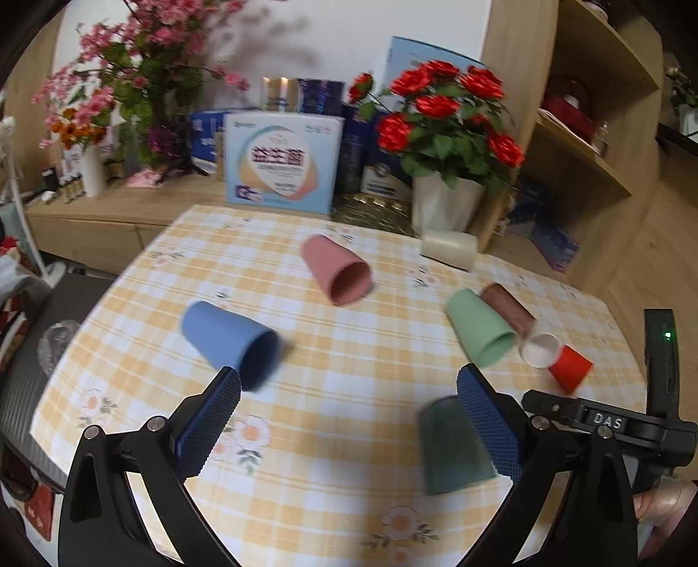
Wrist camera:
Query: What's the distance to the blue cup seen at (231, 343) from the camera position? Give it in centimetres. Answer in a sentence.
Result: Looking through the camera, the blue cup seen at (231, 343) is about 22.3 centimetres away.
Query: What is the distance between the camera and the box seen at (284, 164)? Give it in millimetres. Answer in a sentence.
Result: Measured from the camera, the box seen at (284, 164) is 545 millimetres away.
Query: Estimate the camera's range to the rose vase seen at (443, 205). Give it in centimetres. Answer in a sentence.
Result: The camera sees the rose vase seen at (443, 205) at a depth of 50.9 centimetres.
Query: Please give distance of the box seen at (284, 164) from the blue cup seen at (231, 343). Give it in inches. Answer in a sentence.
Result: The distance separating the box seen at (284, 164) and the blue cup seen at (231, 343) is roughly 18.2 inches.
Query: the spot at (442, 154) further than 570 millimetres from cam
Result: No
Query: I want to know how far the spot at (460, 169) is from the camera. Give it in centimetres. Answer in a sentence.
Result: From the lens, the spot at (460, 169) is about 42.4 centimetres away.
